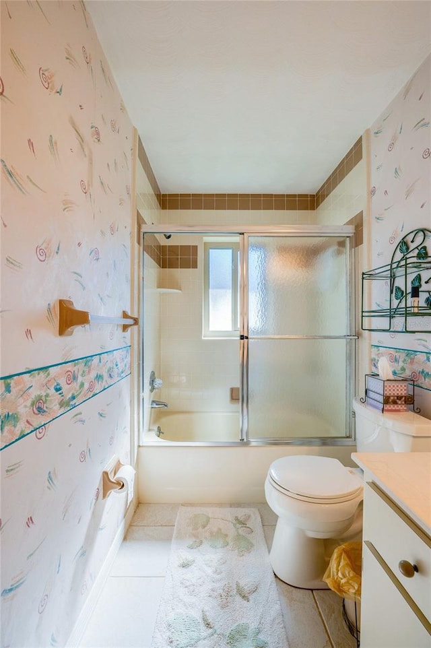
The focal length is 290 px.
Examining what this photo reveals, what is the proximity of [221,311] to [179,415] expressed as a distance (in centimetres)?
102

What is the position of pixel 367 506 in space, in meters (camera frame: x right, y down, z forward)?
(0.43, 0.52, 0.82)

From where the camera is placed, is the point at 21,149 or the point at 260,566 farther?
the point at 260,566

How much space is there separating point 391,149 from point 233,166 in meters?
1.06

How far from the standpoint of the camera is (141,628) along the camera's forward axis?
1.12 m

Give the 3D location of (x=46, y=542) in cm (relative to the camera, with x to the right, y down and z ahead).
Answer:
(-48, 62, 82)

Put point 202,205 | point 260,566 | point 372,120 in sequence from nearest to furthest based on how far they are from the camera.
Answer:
point 260,566
point 372,120
point 202,205

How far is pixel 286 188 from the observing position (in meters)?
2.55

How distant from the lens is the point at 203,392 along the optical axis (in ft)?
8.67

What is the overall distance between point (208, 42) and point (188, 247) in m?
1.49

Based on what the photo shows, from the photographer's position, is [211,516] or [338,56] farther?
[211,516]

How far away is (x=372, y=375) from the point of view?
4.71 ft

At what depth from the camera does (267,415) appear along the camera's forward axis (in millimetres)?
2008

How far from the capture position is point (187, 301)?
2.67m

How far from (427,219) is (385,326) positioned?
0.57 m

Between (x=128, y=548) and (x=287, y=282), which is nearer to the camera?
(x=128, y=548)

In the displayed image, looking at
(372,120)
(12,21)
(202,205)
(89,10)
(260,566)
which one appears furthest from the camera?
(202,205)

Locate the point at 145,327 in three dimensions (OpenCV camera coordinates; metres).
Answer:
(-0.50, 0.03, 2.09)

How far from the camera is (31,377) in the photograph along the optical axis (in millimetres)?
755

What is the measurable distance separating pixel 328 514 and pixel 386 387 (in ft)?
1.95

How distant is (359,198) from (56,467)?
2.09 metres

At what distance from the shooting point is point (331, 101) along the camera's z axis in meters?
1.53

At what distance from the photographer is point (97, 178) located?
46.3 inches
